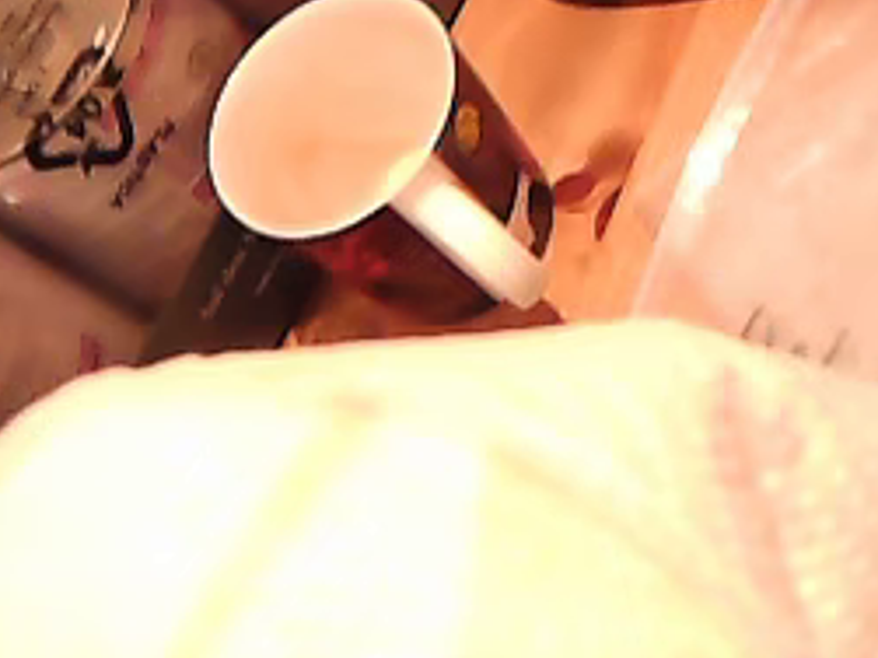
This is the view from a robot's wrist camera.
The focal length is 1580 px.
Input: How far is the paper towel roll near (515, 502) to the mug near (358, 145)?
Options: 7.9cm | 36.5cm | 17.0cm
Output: 36.5cm
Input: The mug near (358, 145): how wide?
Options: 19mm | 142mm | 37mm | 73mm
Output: 73mm
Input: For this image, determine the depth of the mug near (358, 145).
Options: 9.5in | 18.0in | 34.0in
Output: 18.0in
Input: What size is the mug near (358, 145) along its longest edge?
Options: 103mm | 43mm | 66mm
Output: 103mm
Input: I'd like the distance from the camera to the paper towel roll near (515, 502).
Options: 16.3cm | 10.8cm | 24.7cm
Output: 10.8cm
